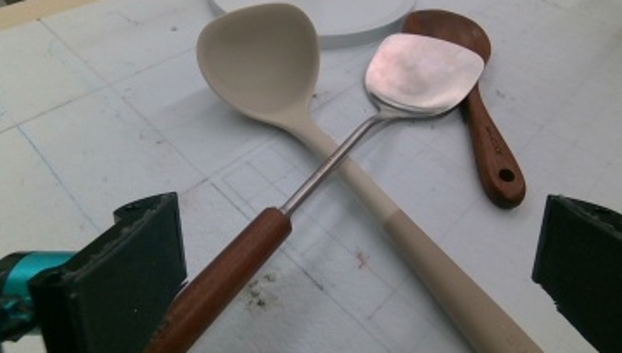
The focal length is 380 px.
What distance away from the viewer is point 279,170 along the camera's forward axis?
23.8cm

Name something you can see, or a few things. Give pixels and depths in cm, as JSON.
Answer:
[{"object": "beige spoon", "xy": [301, 123], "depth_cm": 25.3}, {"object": "metal spatula", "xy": [424, 73], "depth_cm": 28.4}]

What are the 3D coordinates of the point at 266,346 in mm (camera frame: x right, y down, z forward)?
(-20, 78, 170)

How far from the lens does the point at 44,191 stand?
22.3 centimetres

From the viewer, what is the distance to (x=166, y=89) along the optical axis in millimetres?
287

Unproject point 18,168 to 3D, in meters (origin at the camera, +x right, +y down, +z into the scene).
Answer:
(-0.180, -0.005, 0.234)

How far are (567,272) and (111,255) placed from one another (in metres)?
0.10

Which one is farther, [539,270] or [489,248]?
[489,248]

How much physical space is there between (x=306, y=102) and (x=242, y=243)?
0.434 feet

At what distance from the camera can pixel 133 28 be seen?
34.1 cm

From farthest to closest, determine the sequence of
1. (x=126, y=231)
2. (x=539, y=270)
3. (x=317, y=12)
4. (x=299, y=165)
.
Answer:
(x=317, y=12), (x=299, y=165), (x=539, y=270), (x=126, y=231)

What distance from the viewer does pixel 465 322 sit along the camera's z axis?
0.545 feet

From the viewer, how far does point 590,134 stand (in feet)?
0.87

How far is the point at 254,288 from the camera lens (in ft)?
0.62

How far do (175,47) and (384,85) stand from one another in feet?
0.59

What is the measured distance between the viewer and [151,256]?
0.257ft

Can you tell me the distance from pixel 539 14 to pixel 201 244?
39.8 cm

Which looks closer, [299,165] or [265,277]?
[265,277]
